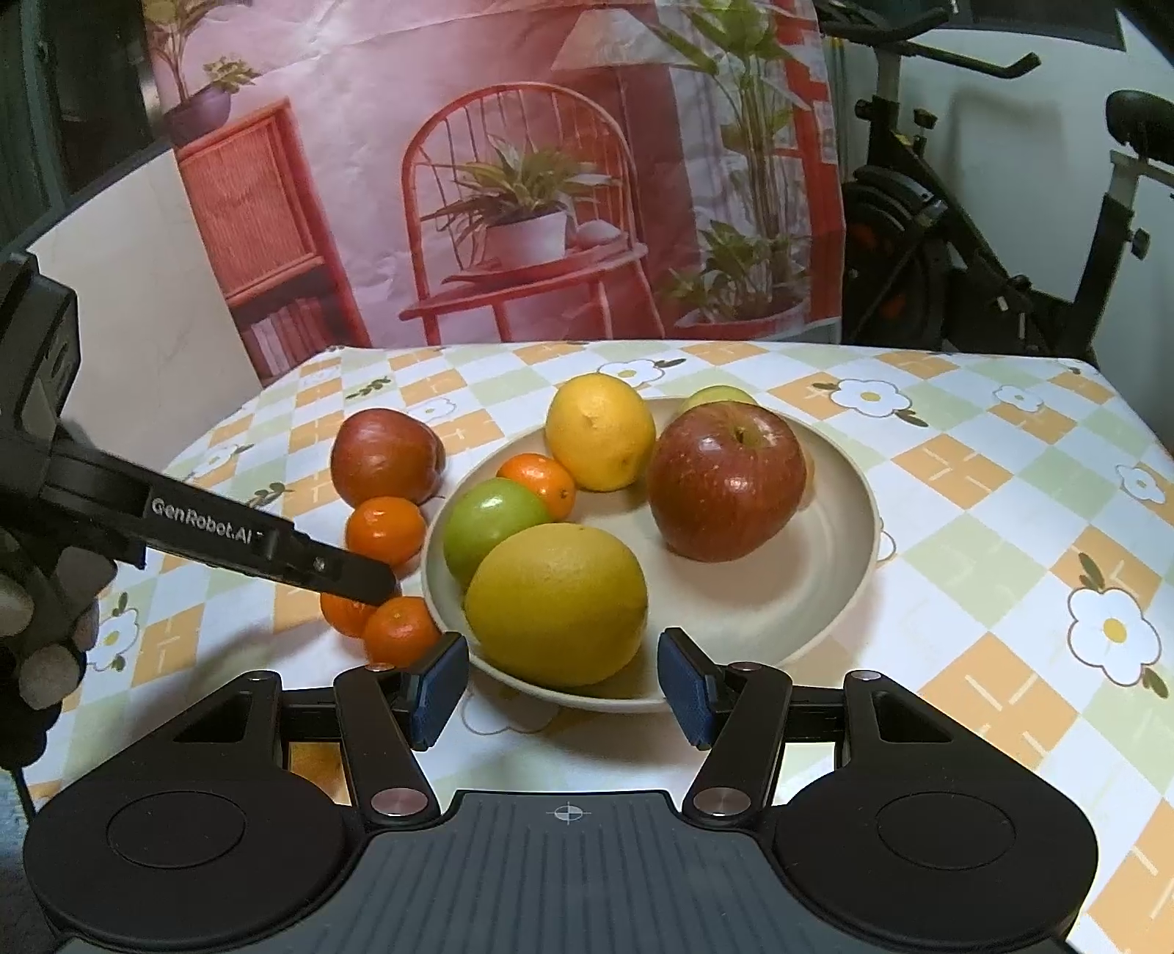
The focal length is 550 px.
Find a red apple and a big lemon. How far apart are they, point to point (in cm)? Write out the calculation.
Red apple: at (726, 481), depth: about 18.7 cm
Big lemon: at (557, 602), depth: about 16.2 cm
Gap across the image: about 7.0 cm
Depth gap = 18.7 - 16.2 = 2.5 cm
Distance = sqrt(gap across the image^2 + depth gap^2) = sqrt(7.0^2 + 2.5^2) = 7.4 cm
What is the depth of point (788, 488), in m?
0.19
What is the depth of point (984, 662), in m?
0.15
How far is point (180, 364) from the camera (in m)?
1.01
